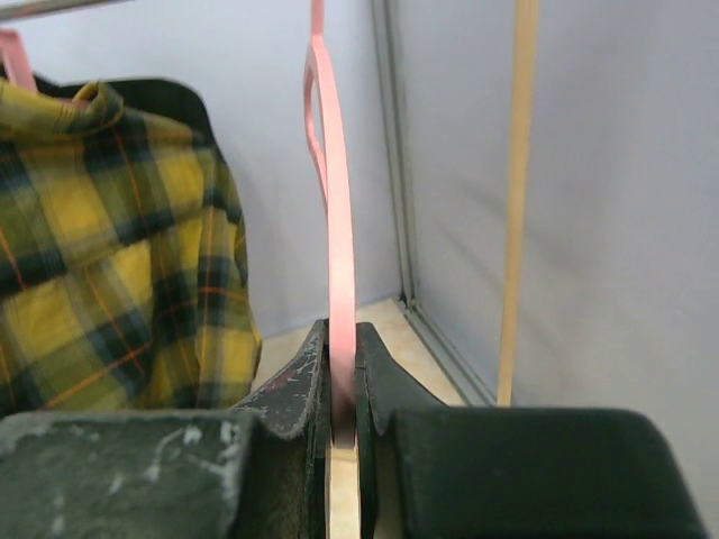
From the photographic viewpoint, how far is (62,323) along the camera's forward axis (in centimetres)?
37.8

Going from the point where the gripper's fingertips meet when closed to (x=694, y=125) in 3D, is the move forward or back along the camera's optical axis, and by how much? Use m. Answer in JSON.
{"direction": "forward", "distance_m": 0.137}

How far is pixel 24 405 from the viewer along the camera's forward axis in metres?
0.341

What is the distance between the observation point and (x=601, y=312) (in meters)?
0.417

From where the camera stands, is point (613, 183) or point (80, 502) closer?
point (80, 502)

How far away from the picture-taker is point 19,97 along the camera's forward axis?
13.03 inches

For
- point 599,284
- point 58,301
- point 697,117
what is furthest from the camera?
point 599,284

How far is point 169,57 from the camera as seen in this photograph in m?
0.610

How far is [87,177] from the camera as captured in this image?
40.1 centimetres

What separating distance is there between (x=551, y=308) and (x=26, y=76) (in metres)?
0.545

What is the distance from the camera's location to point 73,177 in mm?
389

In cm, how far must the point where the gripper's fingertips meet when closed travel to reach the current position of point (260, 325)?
73.2

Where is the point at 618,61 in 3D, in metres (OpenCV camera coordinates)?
(0.193, -0.158, 0.325)

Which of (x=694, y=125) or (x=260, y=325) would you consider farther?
(x=260, y=325)

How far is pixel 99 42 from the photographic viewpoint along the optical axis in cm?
57.7

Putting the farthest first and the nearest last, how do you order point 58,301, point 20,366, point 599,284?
point 599,284, point 58,301, point 20,366

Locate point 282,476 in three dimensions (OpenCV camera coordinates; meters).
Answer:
(-0.007, 0.019, 0.040)

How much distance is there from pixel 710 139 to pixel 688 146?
15mm

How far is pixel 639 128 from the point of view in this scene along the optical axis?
32.4 centimetres

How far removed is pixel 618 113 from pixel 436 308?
0.524 meters

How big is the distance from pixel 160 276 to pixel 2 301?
15.5 centimetres

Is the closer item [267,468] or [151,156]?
[267,468]

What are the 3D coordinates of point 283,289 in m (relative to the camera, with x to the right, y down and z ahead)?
(-0.143, 0.030, 0.837)

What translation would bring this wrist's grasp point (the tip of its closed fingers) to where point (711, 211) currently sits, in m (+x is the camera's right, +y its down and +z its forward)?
(0.240, -0.061, 0.142)

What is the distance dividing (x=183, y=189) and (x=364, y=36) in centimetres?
38.7

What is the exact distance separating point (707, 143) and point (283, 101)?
56.2 centimetres

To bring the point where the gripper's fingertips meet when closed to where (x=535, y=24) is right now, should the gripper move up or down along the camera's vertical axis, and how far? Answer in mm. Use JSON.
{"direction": "up", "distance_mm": 167}
